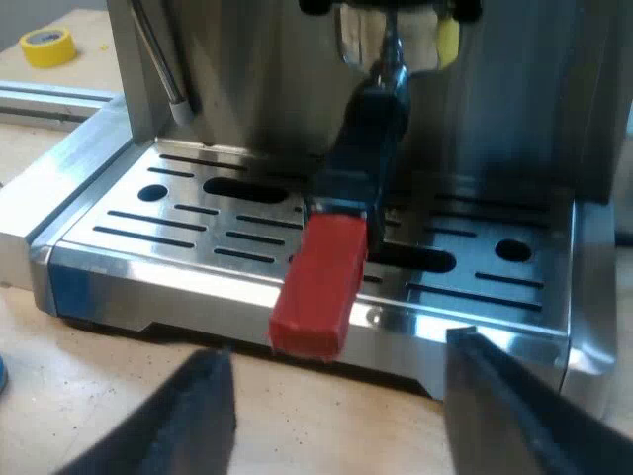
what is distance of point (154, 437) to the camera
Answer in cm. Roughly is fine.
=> 8
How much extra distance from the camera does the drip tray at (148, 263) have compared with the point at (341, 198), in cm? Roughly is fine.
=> 14
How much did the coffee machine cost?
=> Can't tell from the photo.
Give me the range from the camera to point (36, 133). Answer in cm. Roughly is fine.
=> 56
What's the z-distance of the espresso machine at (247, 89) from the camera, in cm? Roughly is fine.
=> 39
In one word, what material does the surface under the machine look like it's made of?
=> Wood
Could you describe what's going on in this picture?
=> A stainless steel espresso machine is seen up close, with a black handle that has a red end pointing toward the camera above a slotted metal drip tray. Two blurry dark gripper fingers show at the bottom edge, and a roll of yellow tape sits in the upper left.
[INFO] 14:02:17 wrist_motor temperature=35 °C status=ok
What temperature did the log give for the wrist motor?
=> The log gave a wrist motor temperature of 35 °C.
